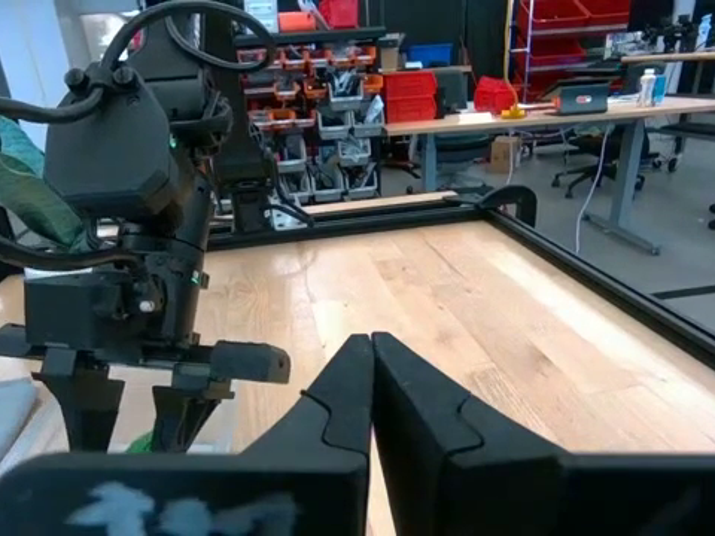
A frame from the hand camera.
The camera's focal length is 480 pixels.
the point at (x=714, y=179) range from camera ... 3.77m
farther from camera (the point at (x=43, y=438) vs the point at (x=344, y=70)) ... The point at (x=344, y=70)
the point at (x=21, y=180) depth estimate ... 0.41m
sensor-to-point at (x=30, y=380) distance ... 0.39m
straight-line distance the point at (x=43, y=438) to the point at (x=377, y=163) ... 2.09m
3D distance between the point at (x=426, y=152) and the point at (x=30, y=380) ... 2.47m
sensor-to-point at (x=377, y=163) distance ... 2.32m
